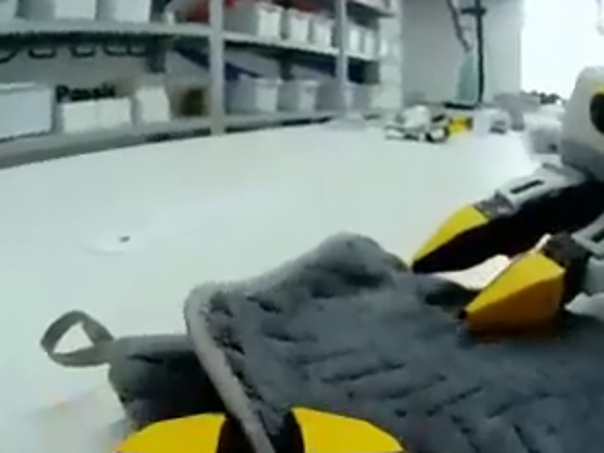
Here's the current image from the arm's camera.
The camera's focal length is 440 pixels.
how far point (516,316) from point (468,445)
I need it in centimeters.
8.4 centimeters

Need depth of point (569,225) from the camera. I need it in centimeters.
22.7 centimeters

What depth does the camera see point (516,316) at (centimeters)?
18.1 centimeters

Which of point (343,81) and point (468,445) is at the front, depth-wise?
point (468,445)

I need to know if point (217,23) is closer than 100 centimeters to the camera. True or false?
false

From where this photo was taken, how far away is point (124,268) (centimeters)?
30.6 centimeters

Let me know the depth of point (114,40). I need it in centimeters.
250.8 centimeters

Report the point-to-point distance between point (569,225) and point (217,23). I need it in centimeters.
259.5 centimeters

